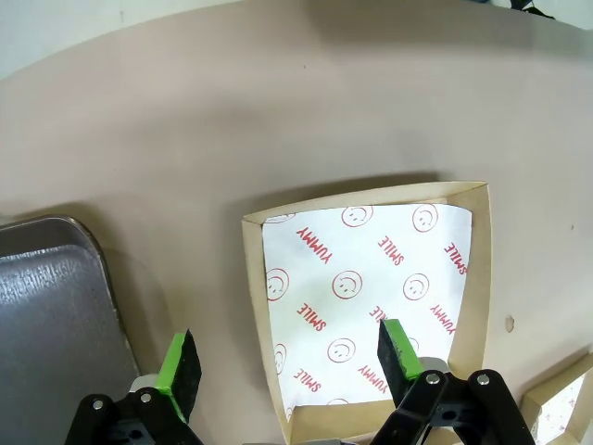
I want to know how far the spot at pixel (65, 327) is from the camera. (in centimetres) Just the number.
17.3
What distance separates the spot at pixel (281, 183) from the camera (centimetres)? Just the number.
17.9
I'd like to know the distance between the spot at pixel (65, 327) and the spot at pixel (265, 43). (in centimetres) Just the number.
21.3
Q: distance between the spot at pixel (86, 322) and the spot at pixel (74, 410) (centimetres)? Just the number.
8.3
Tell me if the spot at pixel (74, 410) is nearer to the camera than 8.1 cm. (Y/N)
N
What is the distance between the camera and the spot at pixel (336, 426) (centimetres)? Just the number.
18.5
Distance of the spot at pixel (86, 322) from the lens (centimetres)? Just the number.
17.4
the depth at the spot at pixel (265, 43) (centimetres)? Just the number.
16.7
